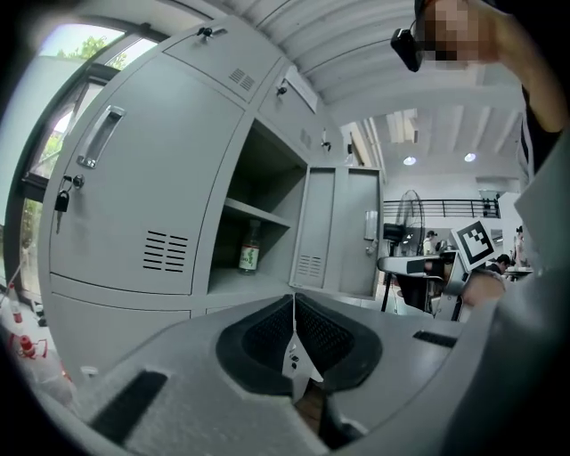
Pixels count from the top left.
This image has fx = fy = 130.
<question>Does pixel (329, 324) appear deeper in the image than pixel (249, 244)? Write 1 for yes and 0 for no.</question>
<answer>0</answer>
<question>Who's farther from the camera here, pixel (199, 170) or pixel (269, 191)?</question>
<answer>pixel (269, 191)</answer>
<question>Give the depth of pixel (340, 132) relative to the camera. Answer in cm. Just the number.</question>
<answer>73.9</answer>
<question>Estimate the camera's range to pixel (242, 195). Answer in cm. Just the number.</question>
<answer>67.3</answer>
